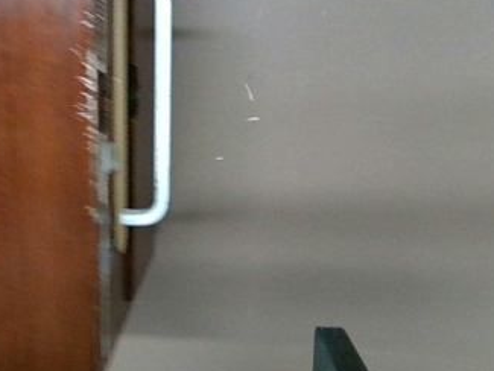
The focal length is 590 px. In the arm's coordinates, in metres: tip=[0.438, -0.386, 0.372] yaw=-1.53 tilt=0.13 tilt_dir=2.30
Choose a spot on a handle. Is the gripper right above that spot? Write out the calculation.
Handle: pixel (158, 95)
Where the gripper would land: (211, 113)
Gap right in the picture ~ -0.025 m
Gap up in the picture ~ 0.039 m
Picture right, in the arm's axes = (cos(yaw), sin(yaw)) = (cos(-1.53), sin(-1.53)) = (0.041, -0.999)
Picture up, in the arm's axes = (-sin(yaw), cos(yaw)) = (0.999, 0.041)
Move = gap right * picture right + gap up * picture up = -0.025 * (0.041, -0.999) + 0.039 * (0.999, 0.041) = (0.038, 0.027) m
New position = tip + move = (0.438, -0.386) + (0.038, 0.027) = (0.476, -0.359) m
Distance to move = sqrt(0.038**2 + 0.027**2) = 0.047 m
Lined up (within 0.02 m)? 0.047 >= 0.02, so no
